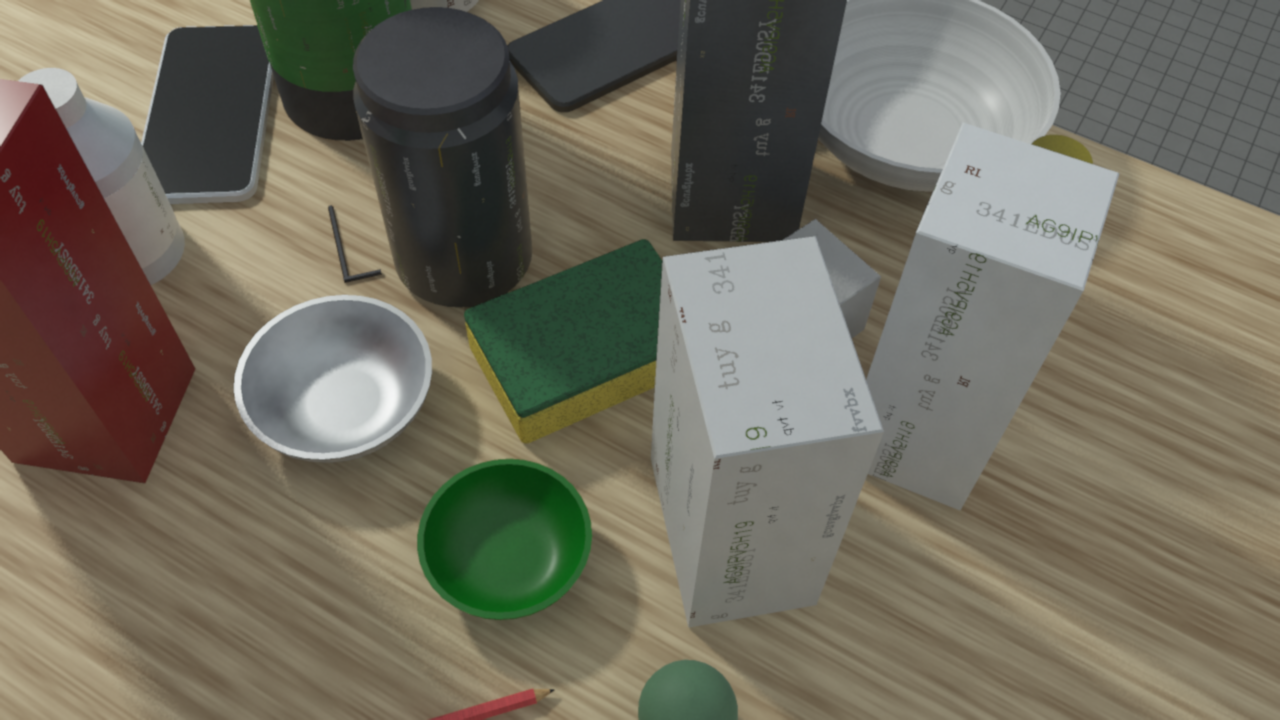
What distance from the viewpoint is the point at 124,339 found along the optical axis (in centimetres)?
53.8

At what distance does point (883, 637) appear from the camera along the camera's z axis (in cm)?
54.4

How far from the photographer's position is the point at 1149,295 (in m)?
0.657

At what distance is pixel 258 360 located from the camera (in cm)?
59.5

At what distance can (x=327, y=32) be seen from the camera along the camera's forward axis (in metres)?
0.639

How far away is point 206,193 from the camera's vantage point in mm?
673

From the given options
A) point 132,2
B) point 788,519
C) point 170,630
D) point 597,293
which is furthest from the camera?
point 132,2

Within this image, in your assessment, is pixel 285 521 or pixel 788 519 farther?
pixel 285 521

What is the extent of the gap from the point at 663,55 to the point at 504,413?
0.897ft

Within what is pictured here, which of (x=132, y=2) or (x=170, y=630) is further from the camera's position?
(x=132, y=2)

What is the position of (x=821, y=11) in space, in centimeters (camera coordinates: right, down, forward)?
(8.2, -15.8, 53.3)

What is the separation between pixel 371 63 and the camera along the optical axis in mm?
534

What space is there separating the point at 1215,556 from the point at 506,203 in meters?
0.387

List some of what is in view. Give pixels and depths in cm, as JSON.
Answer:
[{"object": "bowl", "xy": [504, 539], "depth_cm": 56.2}, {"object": "jar", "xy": [446, 153], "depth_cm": 53.6}]

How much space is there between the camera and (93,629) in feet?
1.763

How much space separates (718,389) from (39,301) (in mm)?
273

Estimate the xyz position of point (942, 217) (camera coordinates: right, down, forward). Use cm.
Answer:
(11.5, -5.4, 44.6)

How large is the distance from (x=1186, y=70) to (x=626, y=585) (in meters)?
1.470
